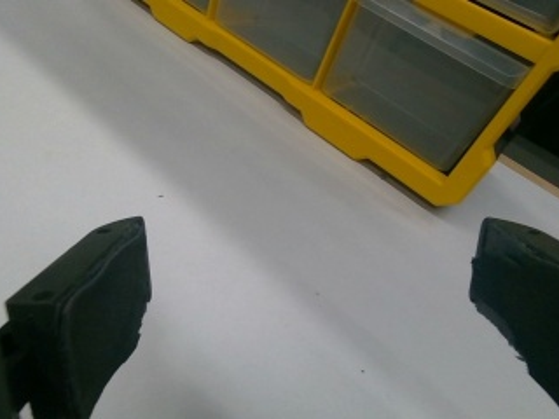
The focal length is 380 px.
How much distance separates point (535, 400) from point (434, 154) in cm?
15.2

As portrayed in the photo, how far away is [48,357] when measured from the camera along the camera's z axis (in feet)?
0.198

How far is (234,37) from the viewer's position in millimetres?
321

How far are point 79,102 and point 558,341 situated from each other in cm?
25.0

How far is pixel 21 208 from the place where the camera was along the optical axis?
0.529ft

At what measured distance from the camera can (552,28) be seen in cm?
19.9

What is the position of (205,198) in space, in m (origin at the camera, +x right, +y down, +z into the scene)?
(-0.040, -0.006, 0.205)

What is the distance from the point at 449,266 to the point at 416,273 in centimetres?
3.0

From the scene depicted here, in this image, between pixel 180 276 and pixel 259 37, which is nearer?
pixel 180 276

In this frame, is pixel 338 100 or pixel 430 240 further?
pixel 338 100

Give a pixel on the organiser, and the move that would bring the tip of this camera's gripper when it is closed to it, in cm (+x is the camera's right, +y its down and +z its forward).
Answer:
(397, 79), offset (7.1, -9.4, 14.3)

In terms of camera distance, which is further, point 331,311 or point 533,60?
point 533,60

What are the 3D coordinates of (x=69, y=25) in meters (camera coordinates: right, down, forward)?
(-0.164, -0.144, 0.293)

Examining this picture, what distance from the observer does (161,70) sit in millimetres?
290

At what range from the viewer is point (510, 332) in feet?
0.270

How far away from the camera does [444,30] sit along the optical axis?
223 mm

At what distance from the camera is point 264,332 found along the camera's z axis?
0.159 m

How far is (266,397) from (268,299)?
1.69 inches
